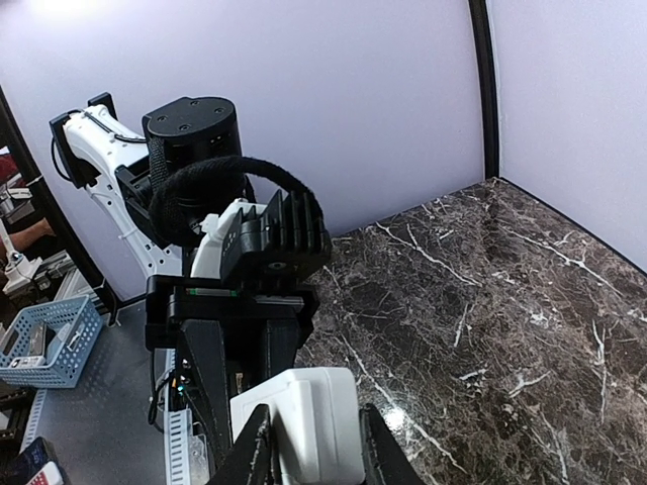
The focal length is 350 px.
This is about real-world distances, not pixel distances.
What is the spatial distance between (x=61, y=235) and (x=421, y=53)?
0.87 meters

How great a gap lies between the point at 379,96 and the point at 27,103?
715 mm

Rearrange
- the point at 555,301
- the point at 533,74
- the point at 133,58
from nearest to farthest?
the point at 555,301, the point at 133,58, the point at 533,74

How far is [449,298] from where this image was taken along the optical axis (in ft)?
1.73

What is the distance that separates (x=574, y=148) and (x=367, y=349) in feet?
1.84

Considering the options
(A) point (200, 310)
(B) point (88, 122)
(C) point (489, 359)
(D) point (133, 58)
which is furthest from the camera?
(D) point (133, 58)

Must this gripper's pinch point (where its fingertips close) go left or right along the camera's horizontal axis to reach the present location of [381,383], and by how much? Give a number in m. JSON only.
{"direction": "right", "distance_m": 0.092}

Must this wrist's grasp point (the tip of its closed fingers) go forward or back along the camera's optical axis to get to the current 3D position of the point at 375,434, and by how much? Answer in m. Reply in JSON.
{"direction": "back", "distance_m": 0.021}

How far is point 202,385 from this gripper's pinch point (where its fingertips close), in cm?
7.9

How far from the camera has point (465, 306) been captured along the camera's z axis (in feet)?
1.65

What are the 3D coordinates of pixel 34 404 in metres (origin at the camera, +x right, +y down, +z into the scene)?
(-0.599, 0.346, 0.519)

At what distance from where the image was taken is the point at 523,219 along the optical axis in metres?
0.63

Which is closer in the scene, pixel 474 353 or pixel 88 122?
pixel 88 122

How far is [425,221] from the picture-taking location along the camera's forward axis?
2.340 feet

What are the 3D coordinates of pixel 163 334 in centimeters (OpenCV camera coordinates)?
(-8.6, 5.2, 18.0)

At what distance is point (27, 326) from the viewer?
67.4cm

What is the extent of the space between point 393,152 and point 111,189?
0.57m

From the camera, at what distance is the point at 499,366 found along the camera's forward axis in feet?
1.33

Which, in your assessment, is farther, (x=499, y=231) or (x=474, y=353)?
(x=499, y=231)

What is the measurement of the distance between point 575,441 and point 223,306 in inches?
16.67

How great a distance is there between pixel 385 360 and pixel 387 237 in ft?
0.97

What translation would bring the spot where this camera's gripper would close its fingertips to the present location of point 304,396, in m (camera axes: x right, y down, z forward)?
(-0.003, -0.013, -0.011)

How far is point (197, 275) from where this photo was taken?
0.18 meters

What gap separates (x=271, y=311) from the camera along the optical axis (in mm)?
183

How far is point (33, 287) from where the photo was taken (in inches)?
38.00

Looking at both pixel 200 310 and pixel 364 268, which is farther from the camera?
pixel 364 268

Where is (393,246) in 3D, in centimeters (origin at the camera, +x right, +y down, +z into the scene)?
(15.8, 0.5, 67.5)
